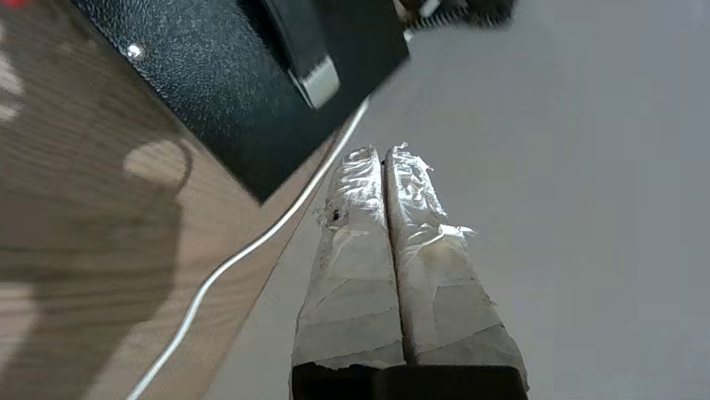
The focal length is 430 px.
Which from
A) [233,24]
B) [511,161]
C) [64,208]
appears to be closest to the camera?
[233,24]

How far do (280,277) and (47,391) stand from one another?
0.904ft

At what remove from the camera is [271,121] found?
0.873 feet

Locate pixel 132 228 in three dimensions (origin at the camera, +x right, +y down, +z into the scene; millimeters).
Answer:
(-215, 27, 400)

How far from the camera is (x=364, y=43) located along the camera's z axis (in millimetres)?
291

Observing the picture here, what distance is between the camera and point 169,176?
1.311ft

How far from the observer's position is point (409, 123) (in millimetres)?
546

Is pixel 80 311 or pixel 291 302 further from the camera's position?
pixel 291 302

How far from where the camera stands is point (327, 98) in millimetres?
287

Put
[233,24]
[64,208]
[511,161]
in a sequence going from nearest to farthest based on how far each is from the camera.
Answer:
[233,24]
[64,208]
[511,161]

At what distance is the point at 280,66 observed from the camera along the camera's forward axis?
0.829 feet

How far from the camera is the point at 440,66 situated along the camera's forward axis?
537 mm

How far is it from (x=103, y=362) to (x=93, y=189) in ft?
0.695

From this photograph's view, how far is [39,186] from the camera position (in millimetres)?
330

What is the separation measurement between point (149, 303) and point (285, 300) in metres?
0.174

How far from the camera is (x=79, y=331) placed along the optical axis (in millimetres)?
416

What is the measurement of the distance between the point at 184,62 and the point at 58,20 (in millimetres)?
153

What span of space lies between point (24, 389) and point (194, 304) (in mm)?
174

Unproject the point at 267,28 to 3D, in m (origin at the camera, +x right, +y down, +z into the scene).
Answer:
(-0.050, -0.098, 0.236)

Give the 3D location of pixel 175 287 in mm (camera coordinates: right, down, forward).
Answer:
(-201, 97, 467)

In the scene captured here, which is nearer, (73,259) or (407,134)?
(73,259)

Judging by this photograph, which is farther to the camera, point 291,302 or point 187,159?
point 291,302

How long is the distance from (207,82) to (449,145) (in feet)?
1.130
